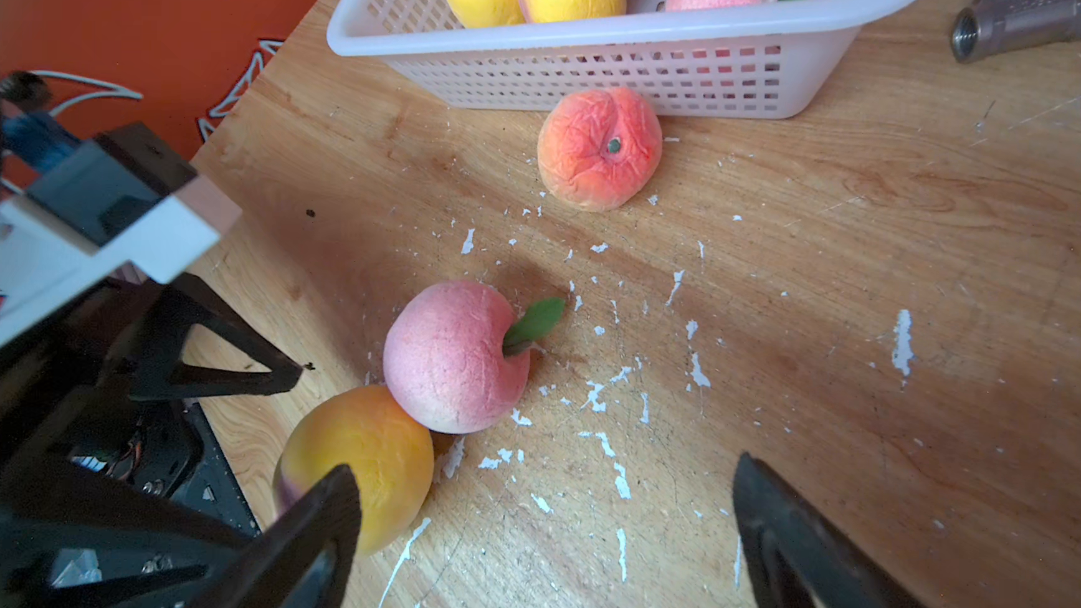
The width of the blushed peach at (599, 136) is 7.0 centimetres.
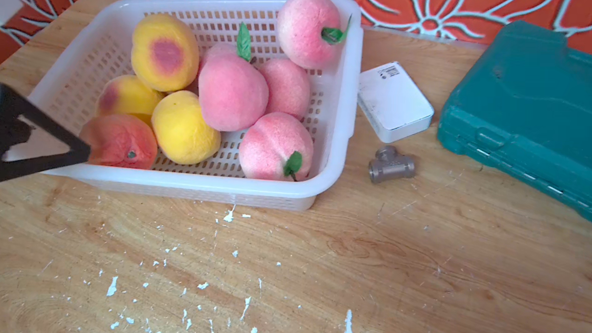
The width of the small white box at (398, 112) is 7.6 centimetres.
